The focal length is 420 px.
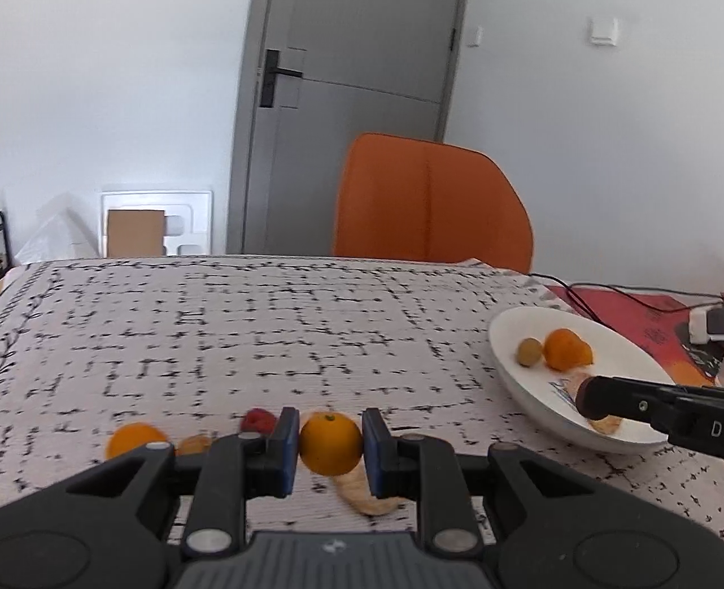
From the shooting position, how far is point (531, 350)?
0.362m

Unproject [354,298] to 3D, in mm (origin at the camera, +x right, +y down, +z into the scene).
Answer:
(-8, 4, 438)

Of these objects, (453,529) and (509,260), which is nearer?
(453,529)

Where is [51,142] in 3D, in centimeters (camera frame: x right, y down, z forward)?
(-122.0, -63.3, 126.5)

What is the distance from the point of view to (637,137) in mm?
855

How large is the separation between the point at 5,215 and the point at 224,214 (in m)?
1.003

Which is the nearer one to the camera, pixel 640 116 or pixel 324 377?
pixel 324 377

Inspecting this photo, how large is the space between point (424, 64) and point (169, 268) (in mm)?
1597

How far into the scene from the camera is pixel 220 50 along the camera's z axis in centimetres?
135.3

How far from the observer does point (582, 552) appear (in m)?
0.051

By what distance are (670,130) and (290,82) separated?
4.336 ft

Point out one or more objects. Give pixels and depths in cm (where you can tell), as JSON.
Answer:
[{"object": "blurred brownish fruit", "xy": [193, 442]}, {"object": "orange chair", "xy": [430, 204], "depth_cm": 86.7}, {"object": "patterned tablecloth", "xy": [252, 336], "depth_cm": 34.3}, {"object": "small red fruit", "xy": [257, 420], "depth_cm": 23.7}]

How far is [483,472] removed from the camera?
0.300 ft

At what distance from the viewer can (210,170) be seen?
5.090 ft

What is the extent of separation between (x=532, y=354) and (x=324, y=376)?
0.192 m

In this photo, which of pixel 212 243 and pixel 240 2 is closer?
pixel 240 2

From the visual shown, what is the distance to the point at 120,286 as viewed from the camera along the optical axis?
38.8 cm

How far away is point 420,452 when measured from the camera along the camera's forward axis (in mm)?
96
